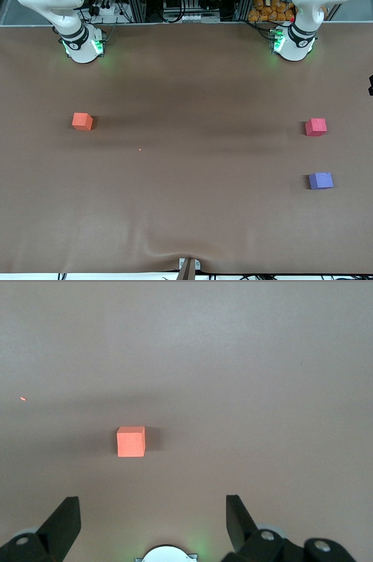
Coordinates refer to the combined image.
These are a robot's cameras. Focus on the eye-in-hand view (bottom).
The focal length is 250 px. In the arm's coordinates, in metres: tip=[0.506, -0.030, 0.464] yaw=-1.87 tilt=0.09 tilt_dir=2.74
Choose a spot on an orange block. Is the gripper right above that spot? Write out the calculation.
Orange block: at (130, 442)
Going straight down, the gripper lands at: (165, 394)
Error right in the image: about -0.082 m
Error up in the image: about -0.107 m
Image right, in the arm's axes = (cos(yaw), sin(yaw)) = (cos(-1.87), sin(-1.87)) = (-0.295, -0.956)
Image up, in the arm's axes = (-sin(yaw), cos(yaw)) = (0.956, -0.295)
Move = error right * image right + error up * image up = -0.082 * (-0.295, -0.956) + (-0.107) * (0.956, -0.295) = (-0.078, 0.110) m
Goal = tip + move = (0.506, -0.030) + (-0.078, 0.110) = (0.428, 0.080) m
Distance to move = sqrt((-0.078)^2 + 0.110^2) = 0.135 m
Lined up (within 0.02 m)? 0.135 >= 0.02, so no
